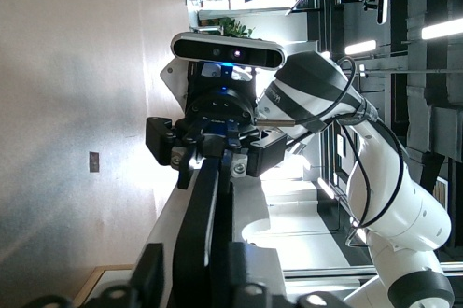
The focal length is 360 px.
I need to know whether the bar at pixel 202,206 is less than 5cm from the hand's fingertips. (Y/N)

Y.

